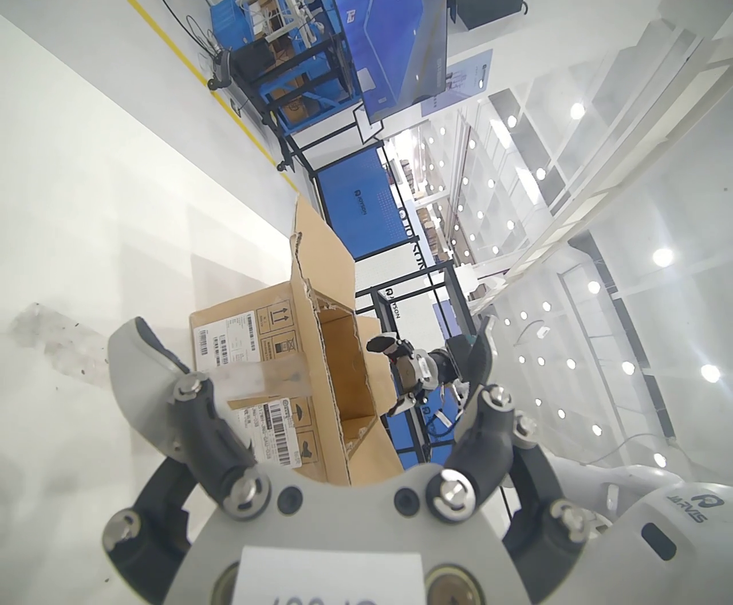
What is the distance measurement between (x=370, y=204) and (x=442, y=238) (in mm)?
2969

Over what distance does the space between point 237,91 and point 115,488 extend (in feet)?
10.146

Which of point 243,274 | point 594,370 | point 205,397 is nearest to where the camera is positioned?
point 205,397

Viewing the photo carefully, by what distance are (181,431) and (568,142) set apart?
5.490 m

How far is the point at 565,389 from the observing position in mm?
5280

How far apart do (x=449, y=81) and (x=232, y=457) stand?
3.987 m

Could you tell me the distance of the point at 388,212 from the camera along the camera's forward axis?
3.547m

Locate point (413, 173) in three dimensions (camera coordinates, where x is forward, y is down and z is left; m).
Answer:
(5.683, -2.810, -1.330)

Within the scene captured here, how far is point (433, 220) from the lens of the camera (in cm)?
594.7

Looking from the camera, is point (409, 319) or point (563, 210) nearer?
point (409, 319)

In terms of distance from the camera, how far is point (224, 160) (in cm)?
186.4

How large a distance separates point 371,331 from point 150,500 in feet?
2.034

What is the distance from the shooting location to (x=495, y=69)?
2878 mm

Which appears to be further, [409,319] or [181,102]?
[409,319]

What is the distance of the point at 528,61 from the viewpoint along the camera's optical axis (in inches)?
111.83

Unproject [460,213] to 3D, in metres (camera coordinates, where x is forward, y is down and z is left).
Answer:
(5.999, -2.078, -2.429)

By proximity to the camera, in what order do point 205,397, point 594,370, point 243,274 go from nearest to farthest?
1. point 205,397
2. point 243,274
3. point 594,370

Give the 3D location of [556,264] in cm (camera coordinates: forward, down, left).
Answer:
(493.8, -79.8, -382.8)

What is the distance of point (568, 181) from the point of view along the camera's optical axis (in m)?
3.932

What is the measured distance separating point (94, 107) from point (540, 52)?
427.9cm

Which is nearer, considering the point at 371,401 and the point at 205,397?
the point at 205,397

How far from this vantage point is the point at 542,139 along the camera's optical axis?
13.034ft

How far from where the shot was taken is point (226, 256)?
493 mm
